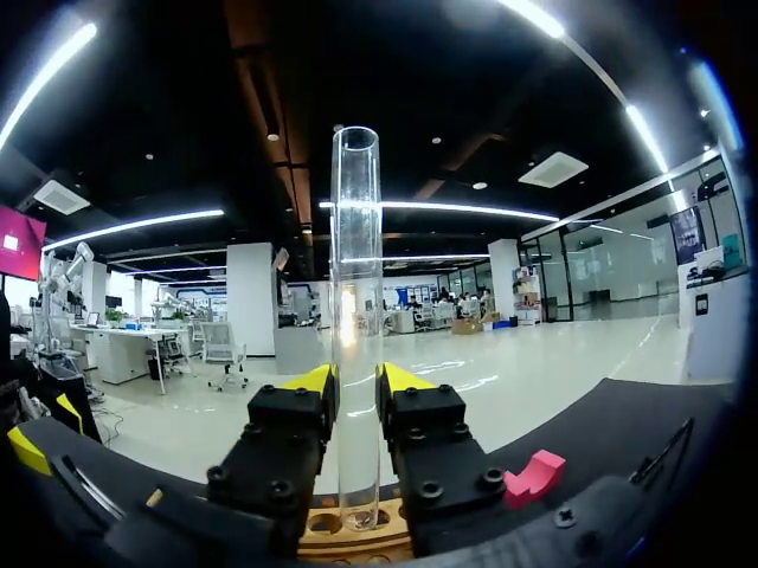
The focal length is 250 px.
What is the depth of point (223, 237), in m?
4.767
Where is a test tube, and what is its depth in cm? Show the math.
Location: (357, 195)
Edges: (332, 328), (381, 328)
Apparent size = 381 - 332 = 49 px
Physical size ~ 1.9 cm
Depth = focal length * physical size / apparent size = 250 * 1.9 / 49 = 9.7 cm
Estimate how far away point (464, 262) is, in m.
6.132
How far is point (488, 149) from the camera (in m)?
2.854
